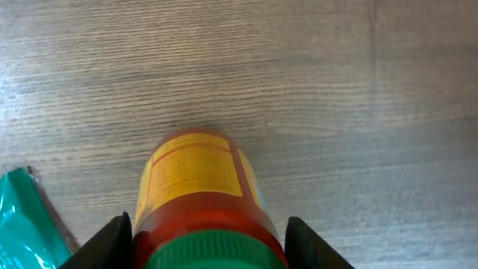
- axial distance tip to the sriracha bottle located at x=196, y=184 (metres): 0.01
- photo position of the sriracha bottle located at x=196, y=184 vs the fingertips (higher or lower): higher
